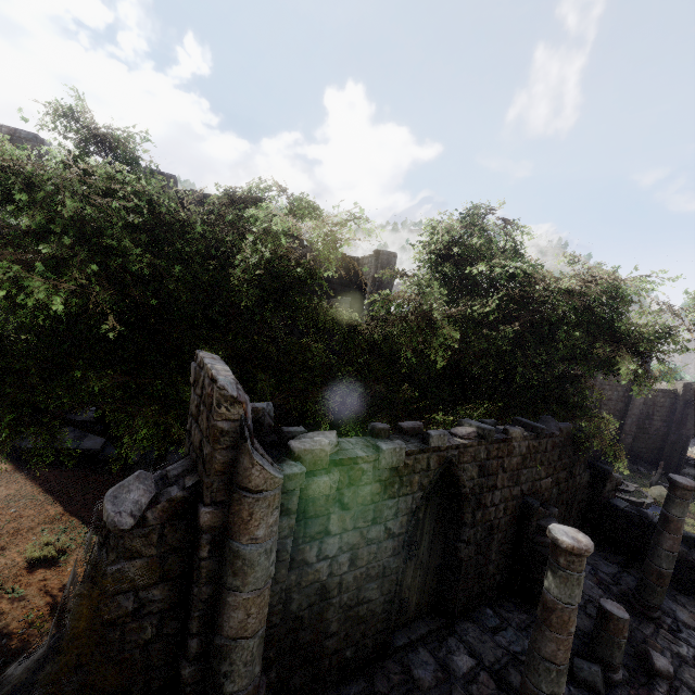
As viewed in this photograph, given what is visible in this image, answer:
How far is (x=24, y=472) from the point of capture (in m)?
12.9

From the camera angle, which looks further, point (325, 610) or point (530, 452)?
point (530, 452)

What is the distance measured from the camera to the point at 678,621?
9766 millimetres

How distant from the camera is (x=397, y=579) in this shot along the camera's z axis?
6.95 m

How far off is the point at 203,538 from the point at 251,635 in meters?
1.50

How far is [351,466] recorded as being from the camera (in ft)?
18.9

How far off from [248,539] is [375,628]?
4.54 meters

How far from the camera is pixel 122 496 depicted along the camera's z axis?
4074mm

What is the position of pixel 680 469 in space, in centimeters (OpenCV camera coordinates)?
(3182, 1168, 3322)

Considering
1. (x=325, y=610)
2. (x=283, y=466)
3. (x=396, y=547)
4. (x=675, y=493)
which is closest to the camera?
(x=283, y=466)

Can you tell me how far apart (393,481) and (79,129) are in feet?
36.2

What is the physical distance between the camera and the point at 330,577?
19.6 ft

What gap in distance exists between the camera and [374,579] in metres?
6.61

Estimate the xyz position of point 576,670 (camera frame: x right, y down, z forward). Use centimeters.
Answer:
(493, 697, 749)

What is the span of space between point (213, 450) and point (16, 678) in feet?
11.2

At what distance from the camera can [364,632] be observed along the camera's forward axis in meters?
6.72

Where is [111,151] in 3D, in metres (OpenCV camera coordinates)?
(-5.71, -4.74, 8.41)

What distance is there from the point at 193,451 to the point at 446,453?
4.98 meters

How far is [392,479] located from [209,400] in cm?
380

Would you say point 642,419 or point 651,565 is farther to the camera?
point 642,419

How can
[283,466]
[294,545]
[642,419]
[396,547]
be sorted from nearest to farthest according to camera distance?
[283,466] < [294,545] < [396,547] < [642,419]

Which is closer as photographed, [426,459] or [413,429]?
[426,459]

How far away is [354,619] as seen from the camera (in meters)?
6.51
